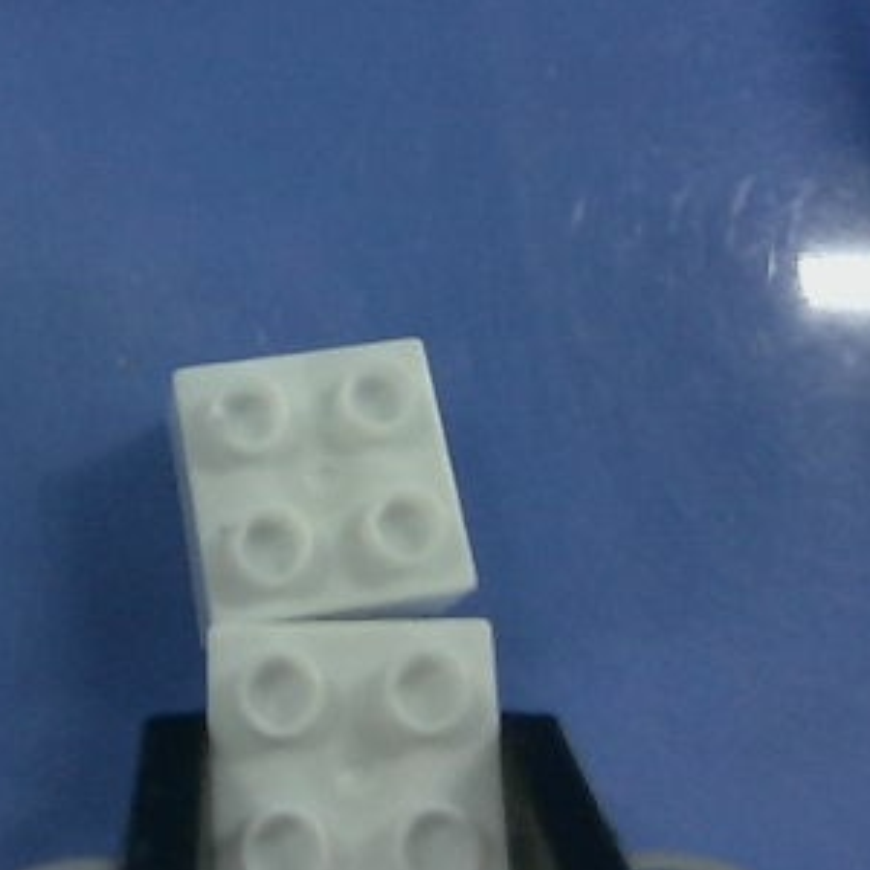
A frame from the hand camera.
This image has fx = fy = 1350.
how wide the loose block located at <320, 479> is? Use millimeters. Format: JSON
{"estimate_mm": 32}

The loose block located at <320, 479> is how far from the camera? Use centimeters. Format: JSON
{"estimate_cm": 16.1}

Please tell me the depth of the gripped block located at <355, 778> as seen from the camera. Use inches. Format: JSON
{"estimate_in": 5.6}

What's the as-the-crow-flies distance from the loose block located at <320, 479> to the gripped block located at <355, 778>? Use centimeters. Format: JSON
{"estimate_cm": 3.5}

